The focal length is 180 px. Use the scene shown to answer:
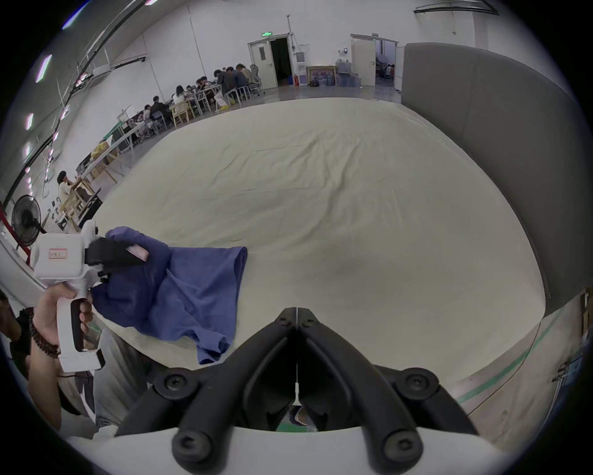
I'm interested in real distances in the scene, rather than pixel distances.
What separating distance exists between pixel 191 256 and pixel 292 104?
109.1cm

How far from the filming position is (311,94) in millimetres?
3639

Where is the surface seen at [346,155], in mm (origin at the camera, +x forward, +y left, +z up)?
(447, -143, 232)

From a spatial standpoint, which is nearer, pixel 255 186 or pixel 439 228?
pixel 439 228

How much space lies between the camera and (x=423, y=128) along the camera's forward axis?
58.3 centimetres

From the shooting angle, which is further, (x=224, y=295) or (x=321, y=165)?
(x=321, y=165)

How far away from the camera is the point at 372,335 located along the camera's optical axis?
0.649 ft

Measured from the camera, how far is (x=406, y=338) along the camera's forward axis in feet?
0.607

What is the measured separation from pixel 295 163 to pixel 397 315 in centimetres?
41.5

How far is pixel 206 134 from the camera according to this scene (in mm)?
783

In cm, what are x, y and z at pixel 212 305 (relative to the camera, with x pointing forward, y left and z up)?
(24.7, 13.4, -10.9)

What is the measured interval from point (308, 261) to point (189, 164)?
2.057ft

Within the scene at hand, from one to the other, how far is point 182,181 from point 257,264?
1.482 ft

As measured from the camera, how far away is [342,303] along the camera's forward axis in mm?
230

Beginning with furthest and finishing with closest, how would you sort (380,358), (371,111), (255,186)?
(371,111) → (255,186) → (380,358)

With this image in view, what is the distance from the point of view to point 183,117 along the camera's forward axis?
3813 millimetres

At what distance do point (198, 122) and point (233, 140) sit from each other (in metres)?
0.903

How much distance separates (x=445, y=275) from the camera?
0.732ft

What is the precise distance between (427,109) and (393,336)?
1.144 metres

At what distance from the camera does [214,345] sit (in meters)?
0.192

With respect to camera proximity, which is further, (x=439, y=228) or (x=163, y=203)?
(x=163, y=203)

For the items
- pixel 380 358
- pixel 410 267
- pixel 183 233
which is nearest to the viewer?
pixel 380 358

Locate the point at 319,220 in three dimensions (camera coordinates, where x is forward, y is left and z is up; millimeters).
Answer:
(319, -42, 32)
